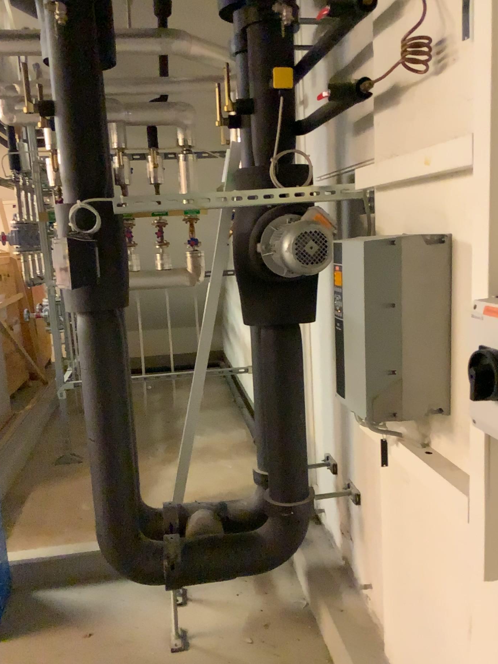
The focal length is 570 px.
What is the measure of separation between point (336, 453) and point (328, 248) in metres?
1.13

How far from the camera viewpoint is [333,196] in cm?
209

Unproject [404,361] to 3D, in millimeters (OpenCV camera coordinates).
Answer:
(353, 67, 1304)

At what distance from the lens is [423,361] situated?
1.30 meters

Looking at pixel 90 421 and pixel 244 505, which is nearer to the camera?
pixel 90 421

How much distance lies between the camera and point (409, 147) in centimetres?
142

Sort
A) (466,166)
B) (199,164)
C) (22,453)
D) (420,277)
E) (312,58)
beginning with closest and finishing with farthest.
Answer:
1. (466,166)
2. (420,277)
3. (312,58)
4. (199,164)
5. (22,453)

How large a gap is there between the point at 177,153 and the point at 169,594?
2.48 m

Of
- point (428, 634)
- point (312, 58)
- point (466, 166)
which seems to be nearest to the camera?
point (466, 166)

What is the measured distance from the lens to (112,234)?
1.80 metres

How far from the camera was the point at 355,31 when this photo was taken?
1.83 metres

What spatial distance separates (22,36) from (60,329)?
178cm

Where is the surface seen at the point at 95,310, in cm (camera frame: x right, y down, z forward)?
(-49, -7, 185)

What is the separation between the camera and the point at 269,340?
2146 mm

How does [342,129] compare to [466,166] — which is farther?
[342,129]

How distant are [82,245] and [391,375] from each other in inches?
43.5

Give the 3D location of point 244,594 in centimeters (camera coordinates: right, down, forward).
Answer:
(-2, 111, 243)

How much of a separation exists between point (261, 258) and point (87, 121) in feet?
2.27

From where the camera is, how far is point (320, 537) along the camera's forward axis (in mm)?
2623

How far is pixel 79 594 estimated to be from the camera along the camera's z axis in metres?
2.49

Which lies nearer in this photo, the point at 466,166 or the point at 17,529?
the point at 466,166

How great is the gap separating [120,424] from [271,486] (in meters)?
0.68

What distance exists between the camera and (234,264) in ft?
6.91
